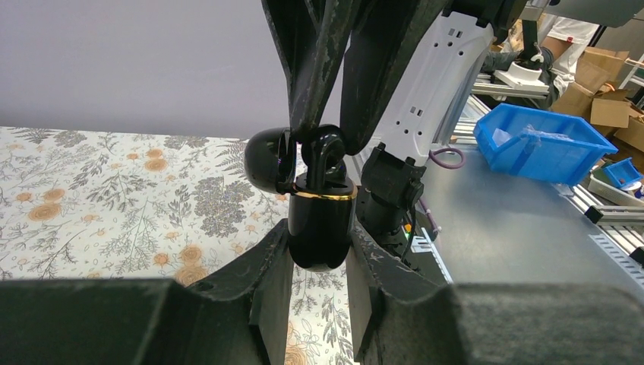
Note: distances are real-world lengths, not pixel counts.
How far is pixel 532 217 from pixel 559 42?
3.616 ft

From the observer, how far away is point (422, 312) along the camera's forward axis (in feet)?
0.143

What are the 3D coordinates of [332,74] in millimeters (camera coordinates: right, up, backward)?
(3, 33, -98)

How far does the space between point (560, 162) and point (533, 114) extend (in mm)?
145

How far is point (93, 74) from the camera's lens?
2.100 ft

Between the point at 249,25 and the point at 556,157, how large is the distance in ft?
2.312

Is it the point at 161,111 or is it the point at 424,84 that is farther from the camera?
the point at 161,111

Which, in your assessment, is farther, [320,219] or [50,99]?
[50,99]

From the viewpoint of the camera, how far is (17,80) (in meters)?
0.627

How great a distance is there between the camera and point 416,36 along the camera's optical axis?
10.7 cm

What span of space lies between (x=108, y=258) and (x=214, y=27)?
449mm

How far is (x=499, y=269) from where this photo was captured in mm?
521

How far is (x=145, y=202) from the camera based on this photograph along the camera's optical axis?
536mm

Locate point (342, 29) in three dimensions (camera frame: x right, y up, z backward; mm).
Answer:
(6, 46, -96)

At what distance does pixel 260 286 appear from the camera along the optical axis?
7.5 centimetres

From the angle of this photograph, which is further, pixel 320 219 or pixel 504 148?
pixel 504 148

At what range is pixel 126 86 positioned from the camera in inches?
26.06

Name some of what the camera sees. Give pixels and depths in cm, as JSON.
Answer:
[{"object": "blue plastic storage bin", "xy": [535, 145], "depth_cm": 69.1}]
